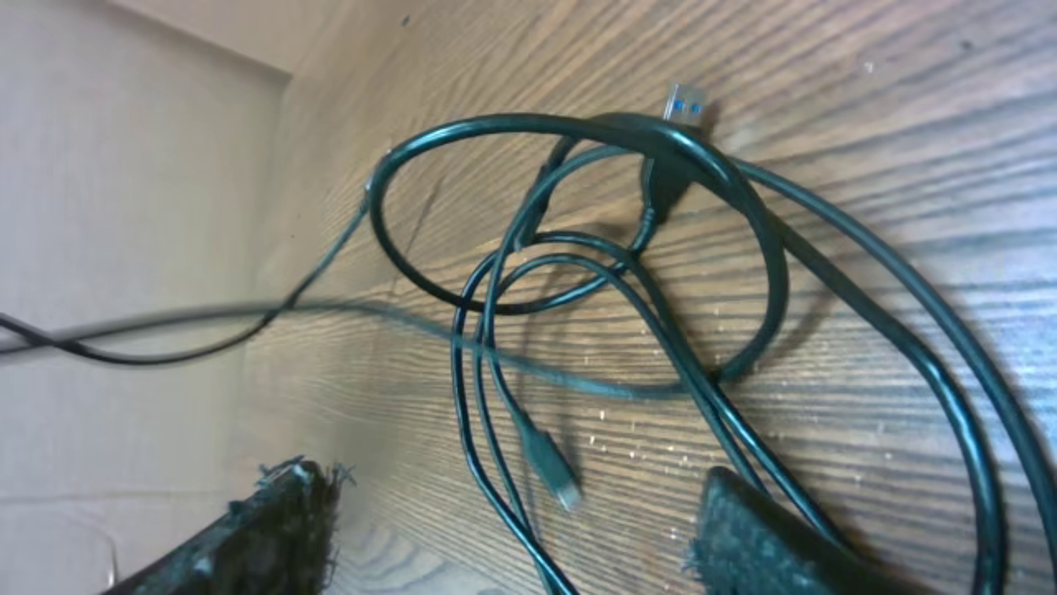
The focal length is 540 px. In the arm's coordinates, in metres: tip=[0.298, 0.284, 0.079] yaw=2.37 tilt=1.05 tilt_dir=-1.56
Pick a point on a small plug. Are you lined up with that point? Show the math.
Small plug: at (545, 456)
Going straight down, the gripper lands at: (767, 468)
Gap right in the picture ~ -0.095 m
Gap up in the picture ~ -0.001 m
Picture right, in the arm's axes = (cos(yaw), sin(yaw)) = (cos(2.37), sin(2.37)) = (-0.717, 0.697)
Picture up, in the arm's axes = (-sin(yaw), cos(yaw)) = (-0.697, -0.717)
Move = gap right * picture right + gap up * picture up = -0.095 * (-0.717, 0.697) + (-0.001) * (-0.697, -0.717) = (0.069, -0.065) m
Target = tip + move = (0.298, 0.284) + (0.069, -0.065) = (0.367, 0.219) m
Distance to move = sqrt(0.069**2 + (-0.065)**2) = 0.095 m
Lined up (within 0.02 m)? 0.095 >= 0.02, so no
